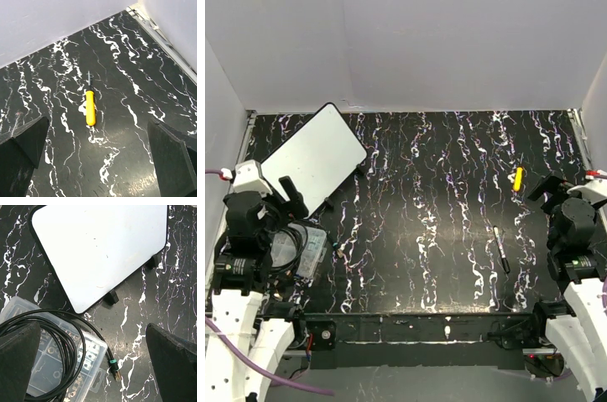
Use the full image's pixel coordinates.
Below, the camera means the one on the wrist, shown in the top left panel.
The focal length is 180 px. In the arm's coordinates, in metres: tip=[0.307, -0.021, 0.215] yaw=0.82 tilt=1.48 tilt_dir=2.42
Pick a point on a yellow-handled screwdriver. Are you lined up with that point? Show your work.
Yellow-handled screwdriver: at (90, 107)
Spot straight below the gripper: (131, 173)
Error right in the picture: about -0.075 m
Error up in the picture: about 0.137 m
Picture right, in the arm's axes = (cos(yaw), sin(yaw)) = (cos(0.82), sin(0.82)) = (0.682, 0.731)
Picture up, in the arm's axes = (-sin(yaw), cos(yaw)) = (-0.731, 0.682)
Move = error right * picture right + error up * picture up = -0.075 * (0.682, 0.731) + 0.137 * (-0.731, 0.682) = (-0.151, 0.039) m
Target = tip + move = (0.307, -0.021) + (-0.151, 0.039) = (0.156, 0.018) m
Distance to move = sqrt((-0.151)^2 + 0.039^2) = 0.156 m
Lined up (within 0.02 m)? 0.156 >= 0.02, so no
